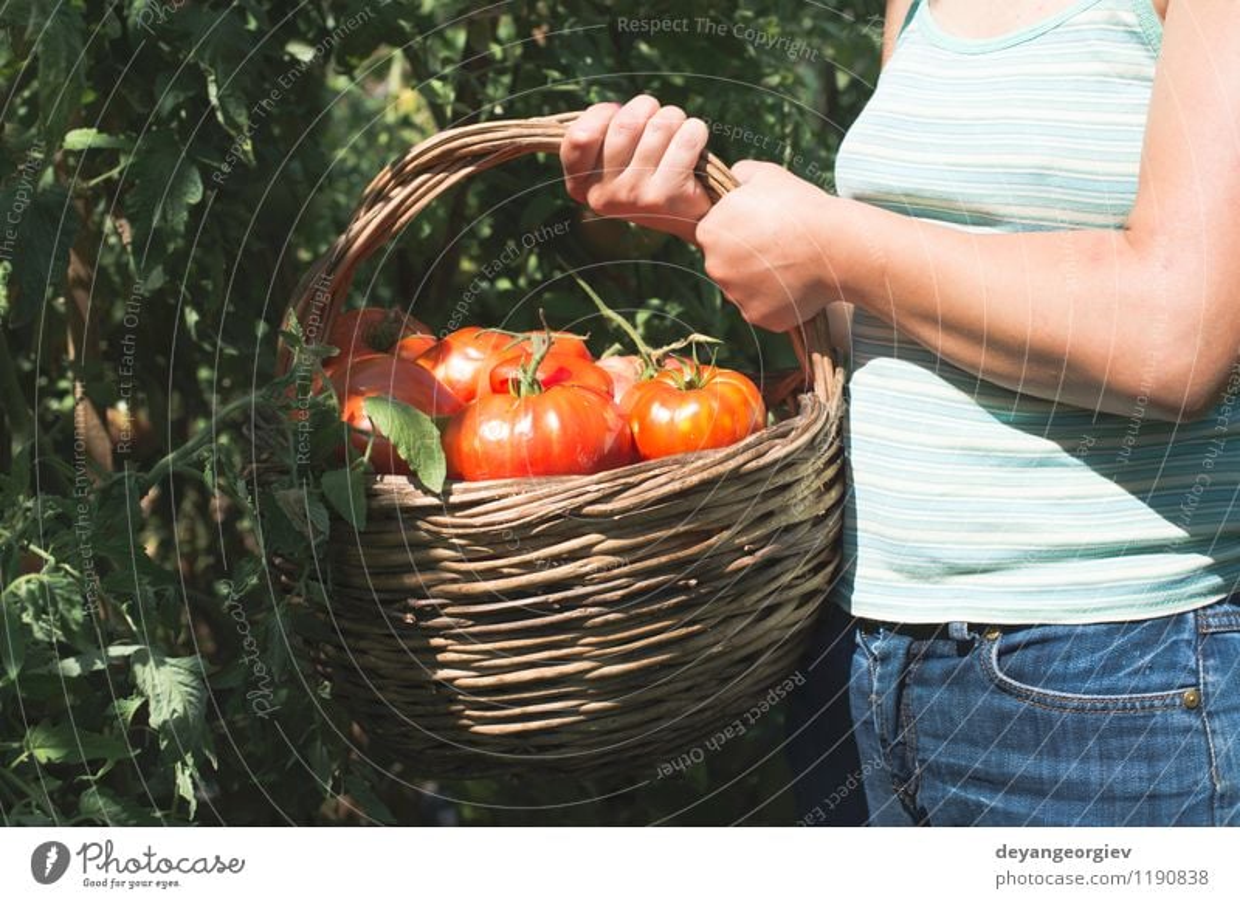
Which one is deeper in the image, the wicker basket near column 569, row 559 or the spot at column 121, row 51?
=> spot at column 121, row 51
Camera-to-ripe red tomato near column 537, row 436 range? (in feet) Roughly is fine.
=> 4
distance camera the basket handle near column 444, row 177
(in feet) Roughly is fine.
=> 4
